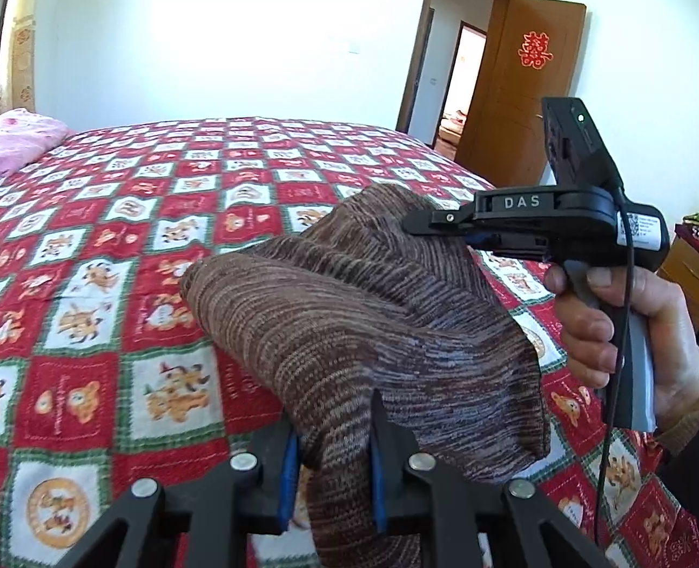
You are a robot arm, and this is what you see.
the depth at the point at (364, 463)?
0.099 m.
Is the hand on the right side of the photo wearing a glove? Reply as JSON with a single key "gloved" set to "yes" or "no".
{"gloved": "no"}
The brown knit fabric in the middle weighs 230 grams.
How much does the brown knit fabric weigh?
The brown knit fabric weighs 230 grams.
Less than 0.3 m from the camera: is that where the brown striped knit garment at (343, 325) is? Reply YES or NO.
YES.
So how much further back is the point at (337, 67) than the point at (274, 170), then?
1.298 m.
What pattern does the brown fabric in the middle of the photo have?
Thin, uneven stripes
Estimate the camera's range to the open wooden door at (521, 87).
1.979 m.
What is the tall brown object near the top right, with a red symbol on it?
A wooden door
